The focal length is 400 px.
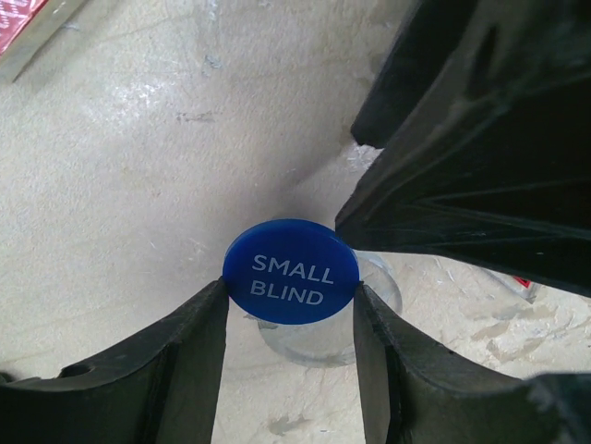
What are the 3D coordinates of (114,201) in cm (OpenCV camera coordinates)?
(-6.8, -0.8, 15.1)

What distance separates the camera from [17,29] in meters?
0.105

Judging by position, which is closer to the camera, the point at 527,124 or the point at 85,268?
the point at 527,124

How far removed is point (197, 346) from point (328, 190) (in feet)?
0.255

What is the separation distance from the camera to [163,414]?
7.8 centimetres

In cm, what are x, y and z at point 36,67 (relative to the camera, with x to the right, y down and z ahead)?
(-8.2, -4.9, 12.9)

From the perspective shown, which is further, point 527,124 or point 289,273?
point 289,273

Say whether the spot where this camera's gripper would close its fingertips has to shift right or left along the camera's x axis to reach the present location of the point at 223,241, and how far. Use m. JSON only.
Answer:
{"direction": "left", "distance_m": 0.027}

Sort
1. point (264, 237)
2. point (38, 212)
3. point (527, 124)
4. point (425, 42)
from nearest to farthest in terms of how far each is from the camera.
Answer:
point (527, 124) < point (425, 42) < point (264, 237) < point (38, 212)

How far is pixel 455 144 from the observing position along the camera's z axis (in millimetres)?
68

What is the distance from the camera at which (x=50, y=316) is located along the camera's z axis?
0.174 metres

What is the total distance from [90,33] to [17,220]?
0.251 ft

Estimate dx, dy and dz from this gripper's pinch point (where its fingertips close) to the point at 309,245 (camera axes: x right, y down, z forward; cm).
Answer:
(0.7, -1.8, -1.7)

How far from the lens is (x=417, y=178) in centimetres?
8.0

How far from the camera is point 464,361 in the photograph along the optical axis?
0.258 feet

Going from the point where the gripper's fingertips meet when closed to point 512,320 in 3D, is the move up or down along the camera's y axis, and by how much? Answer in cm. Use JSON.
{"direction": "down", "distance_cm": 2.3}

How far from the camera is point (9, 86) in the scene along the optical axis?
0.431ft

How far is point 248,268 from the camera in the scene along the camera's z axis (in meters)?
0.137

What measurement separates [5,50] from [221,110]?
60 millimetres

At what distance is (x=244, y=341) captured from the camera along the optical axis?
0.610 ft

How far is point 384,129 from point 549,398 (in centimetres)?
10.6

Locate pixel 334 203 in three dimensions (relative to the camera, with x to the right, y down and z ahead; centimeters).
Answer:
(1.5, -0.7, 15.6)

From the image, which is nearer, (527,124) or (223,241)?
(527,124)

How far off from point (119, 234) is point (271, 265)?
65mm

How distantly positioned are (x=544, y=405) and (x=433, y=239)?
0.227 ft

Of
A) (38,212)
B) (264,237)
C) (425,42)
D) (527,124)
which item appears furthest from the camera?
(38,212)

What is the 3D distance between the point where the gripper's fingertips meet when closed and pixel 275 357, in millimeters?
60
